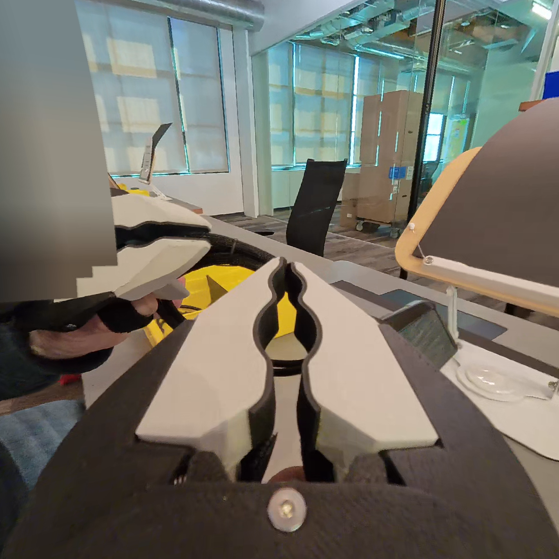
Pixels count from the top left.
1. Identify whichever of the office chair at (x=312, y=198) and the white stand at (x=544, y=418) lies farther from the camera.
Looks like the office chair.
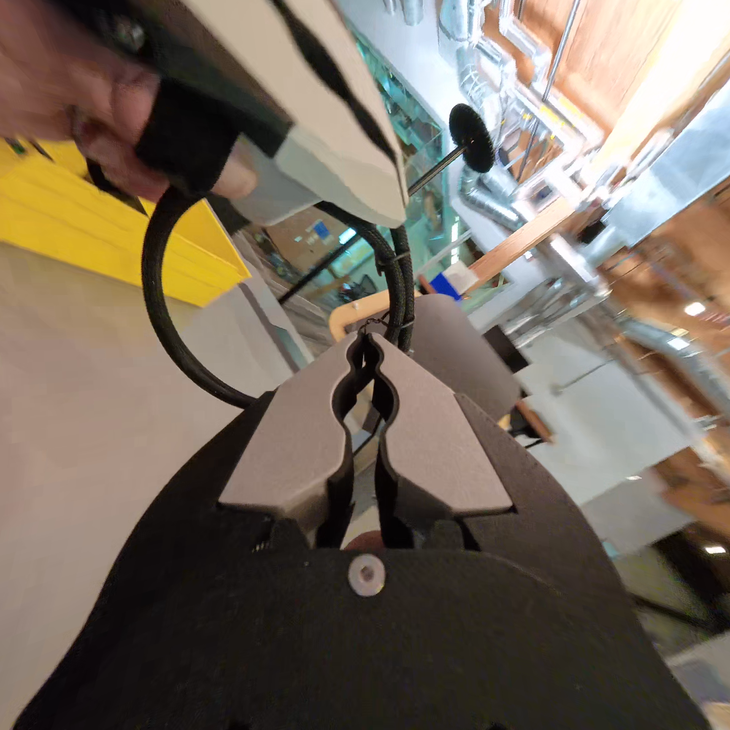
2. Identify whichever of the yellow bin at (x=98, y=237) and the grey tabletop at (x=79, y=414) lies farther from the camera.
Looks like the yellow bin.
